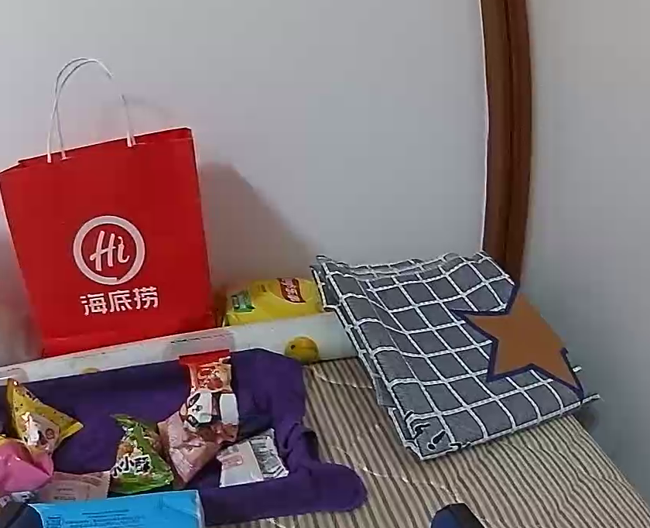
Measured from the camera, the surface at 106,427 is 17.1 inches away.
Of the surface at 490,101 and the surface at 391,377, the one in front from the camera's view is the surface at 391,377.
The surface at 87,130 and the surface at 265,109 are 9.4 inches apart.
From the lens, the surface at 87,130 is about 22.3 inches away.
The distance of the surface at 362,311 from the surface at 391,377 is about 3.7 inches.
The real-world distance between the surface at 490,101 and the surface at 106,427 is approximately 27.9 inches.
